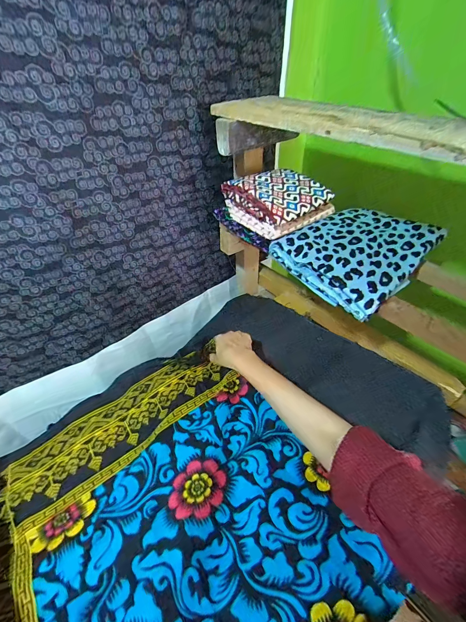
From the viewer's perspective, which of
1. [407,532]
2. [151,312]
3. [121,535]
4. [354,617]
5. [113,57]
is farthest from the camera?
[151,312]

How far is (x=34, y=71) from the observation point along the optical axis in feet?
1.24

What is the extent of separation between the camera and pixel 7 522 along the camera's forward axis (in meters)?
0.40

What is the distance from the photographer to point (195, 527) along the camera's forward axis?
0.37 meters

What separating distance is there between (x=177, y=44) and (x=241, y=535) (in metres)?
0.76

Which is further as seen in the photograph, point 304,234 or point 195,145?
point 195,145

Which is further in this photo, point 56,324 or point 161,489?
point 56,324

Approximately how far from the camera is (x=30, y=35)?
1.178 feet

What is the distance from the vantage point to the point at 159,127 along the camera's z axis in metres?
0.52

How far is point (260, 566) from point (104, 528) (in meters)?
0.22

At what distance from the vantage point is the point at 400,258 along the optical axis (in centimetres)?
47.2

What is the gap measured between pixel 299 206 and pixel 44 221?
1.463ft

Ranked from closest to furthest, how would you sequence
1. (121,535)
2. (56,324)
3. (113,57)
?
(121,535), (113,57), (56,324)

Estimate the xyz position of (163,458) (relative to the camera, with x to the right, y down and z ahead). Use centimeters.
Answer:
(-11.3, 23.8, 45.0)

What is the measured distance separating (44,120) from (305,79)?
652 mm

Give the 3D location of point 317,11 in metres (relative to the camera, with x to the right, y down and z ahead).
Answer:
(0.195, -0.688, 0.640)

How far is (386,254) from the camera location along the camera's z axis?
0.48m

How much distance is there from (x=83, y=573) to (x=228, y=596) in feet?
0.61

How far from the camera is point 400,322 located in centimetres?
42.3

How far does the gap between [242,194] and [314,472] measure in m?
0.49

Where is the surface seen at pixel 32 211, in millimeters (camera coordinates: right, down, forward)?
(-326, -161, 451)

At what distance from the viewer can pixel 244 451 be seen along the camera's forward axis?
1.498ft

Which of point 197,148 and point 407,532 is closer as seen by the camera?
point 407,532
